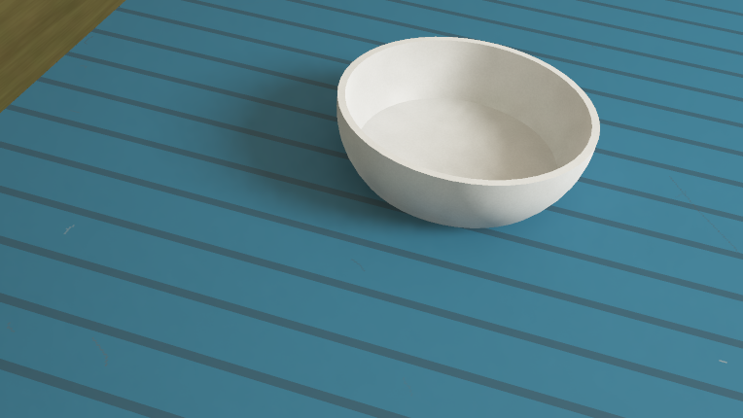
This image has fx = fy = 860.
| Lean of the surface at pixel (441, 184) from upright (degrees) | 1 |
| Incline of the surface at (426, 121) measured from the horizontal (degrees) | 0 |
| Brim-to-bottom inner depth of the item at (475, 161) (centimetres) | 2.8 |
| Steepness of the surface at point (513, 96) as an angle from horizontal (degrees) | 67 |
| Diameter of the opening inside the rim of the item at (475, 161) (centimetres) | 10.9 |
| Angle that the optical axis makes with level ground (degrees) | 40 |
